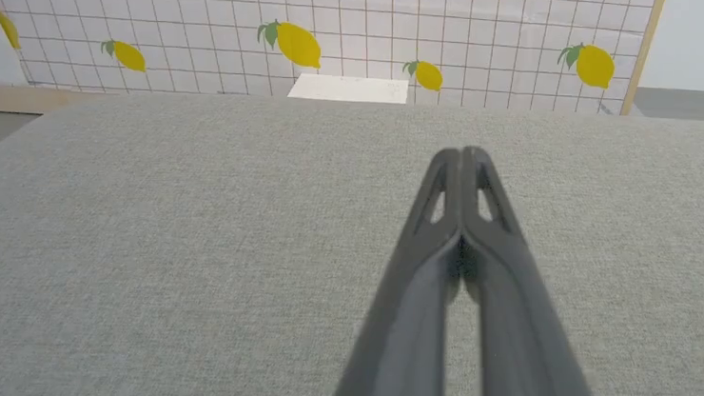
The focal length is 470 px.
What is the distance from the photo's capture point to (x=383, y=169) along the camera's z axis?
349 mm

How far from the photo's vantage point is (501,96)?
914mm

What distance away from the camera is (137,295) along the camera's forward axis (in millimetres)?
281

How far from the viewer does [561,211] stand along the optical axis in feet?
0.98

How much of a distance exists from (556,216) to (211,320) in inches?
8.31

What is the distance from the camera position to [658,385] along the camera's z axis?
20.8 centimetres

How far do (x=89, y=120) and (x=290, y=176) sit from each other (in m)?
0.21

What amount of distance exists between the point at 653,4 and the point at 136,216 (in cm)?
89.5

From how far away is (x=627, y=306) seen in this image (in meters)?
0.24

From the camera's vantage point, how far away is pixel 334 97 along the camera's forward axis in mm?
887

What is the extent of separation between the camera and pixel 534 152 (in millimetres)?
356

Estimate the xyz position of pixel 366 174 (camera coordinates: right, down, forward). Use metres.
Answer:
(0.011, -0.018, 0.347)

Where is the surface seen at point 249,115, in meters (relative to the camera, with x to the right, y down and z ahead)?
(-0.090, -0.075, 0.435)

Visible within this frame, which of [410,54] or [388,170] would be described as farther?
[410,54]

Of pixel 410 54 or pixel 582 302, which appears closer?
pixel 582 302

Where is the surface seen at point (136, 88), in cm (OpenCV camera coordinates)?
(-44.9, -23.6, 105.2)

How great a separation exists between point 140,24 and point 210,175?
2.444 feet

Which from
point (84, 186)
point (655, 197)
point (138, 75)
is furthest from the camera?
point (138, 75)

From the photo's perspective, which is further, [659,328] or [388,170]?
[388,170]

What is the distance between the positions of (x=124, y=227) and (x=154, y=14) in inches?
29.69

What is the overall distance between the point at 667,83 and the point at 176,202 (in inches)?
45.60

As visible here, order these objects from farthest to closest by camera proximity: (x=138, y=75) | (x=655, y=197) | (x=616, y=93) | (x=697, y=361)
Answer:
(x=138, y=75), (x=616, y=93), (x=655, y=197), (x=697, y=361)

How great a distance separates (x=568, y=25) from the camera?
808 mm
